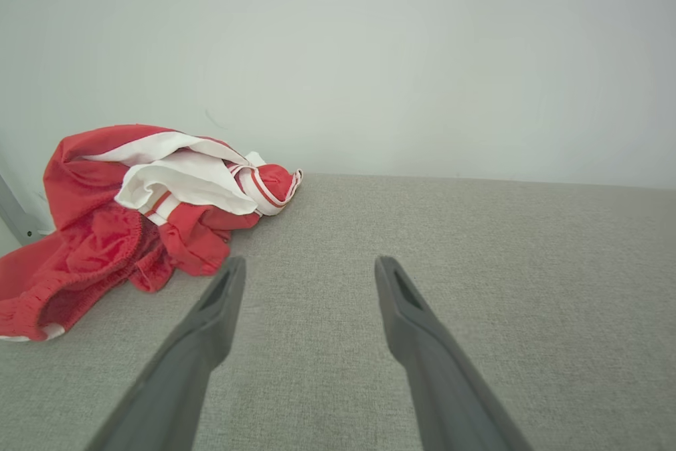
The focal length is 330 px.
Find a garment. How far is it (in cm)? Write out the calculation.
Position in the image: (115, 243)
Endpoints: (95, 130), (158, 289)
Span in pixels = √((158 − 95)² + (289 − 130)²) = 171 px
True span ≈ 13.6 cm
Distance from the camera = focal length × true span / span in pixels = 330 × 13.6 / 171 = 26.2 cm
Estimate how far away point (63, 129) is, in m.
0.625
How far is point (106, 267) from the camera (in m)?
0.261
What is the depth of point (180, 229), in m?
0.244
